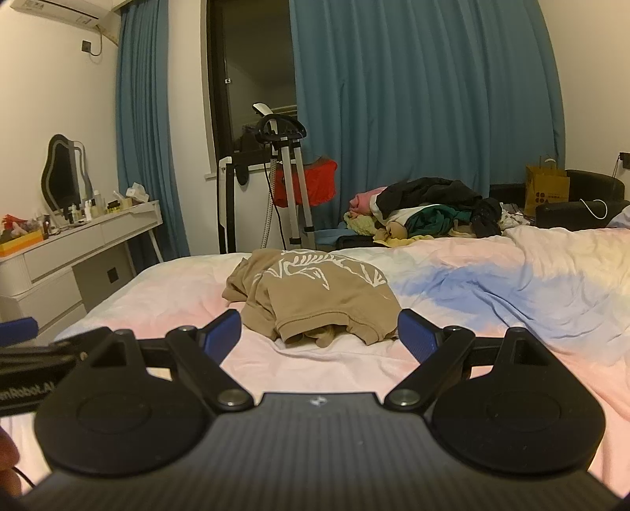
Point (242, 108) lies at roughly 69.6 in from the camera.
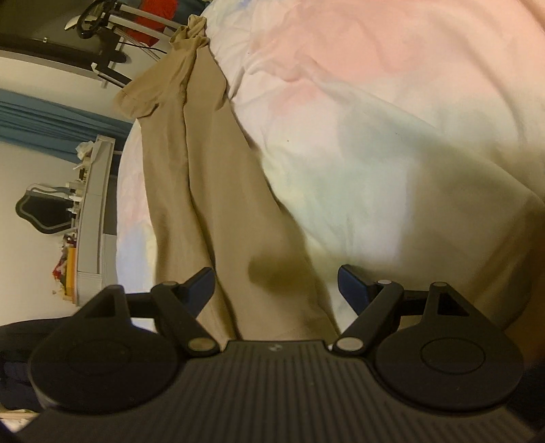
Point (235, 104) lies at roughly 10.0 in from the camera.
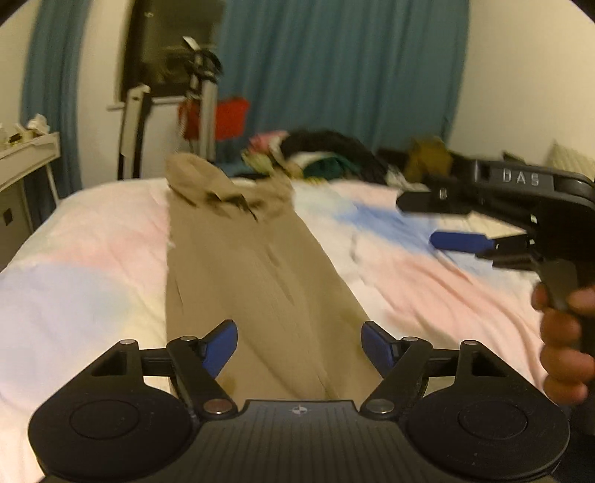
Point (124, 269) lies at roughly 12.6 in from the camera.
